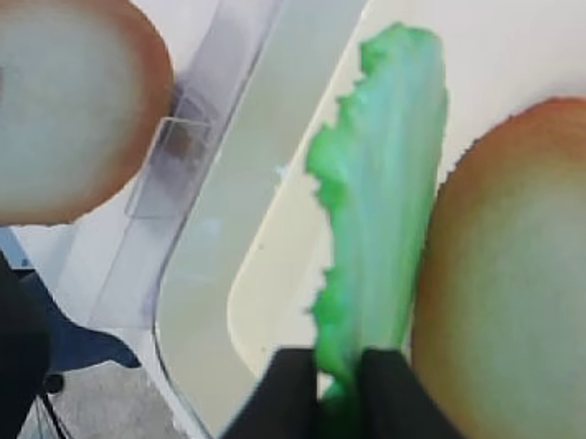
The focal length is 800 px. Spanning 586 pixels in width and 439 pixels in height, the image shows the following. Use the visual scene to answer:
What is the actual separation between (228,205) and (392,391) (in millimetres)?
179

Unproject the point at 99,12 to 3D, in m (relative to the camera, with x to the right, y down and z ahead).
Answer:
(-0.064, -0.068, 0.274)

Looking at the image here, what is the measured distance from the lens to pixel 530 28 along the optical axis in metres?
0.208

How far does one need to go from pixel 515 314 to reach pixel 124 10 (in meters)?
0.171

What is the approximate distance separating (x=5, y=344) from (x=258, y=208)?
7.61 inches

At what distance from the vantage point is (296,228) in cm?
27.2

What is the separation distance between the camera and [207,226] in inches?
10.86

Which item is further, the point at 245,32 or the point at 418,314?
the point at 245,32

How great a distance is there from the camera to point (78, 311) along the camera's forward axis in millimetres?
375

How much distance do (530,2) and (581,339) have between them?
0.089 m

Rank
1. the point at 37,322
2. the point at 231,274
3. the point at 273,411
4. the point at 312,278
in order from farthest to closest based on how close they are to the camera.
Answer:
the point at 37,322 > the point at 231,274 > the point at 312,278 > the point at 273,411

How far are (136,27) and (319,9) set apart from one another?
7.2 centimetres

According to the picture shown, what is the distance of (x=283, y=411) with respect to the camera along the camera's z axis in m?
0.096

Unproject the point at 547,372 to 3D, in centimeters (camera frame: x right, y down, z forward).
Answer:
(5.8, 3.5, 18.2)

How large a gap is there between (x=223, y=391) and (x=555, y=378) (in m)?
0.127

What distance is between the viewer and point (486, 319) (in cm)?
19.4

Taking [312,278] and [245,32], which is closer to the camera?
[312,278]

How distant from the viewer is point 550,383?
0.181 m

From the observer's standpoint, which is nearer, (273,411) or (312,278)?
(273,411)

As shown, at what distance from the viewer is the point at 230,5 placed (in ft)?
0.986

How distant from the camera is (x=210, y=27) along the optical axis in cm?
30.7

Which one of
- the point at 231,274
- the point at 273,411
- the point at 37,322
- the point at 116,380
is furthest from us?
the point at 116,380

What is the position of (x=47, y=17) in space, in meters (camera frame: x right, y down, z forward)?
(-0.078, -0.064, 0.265)
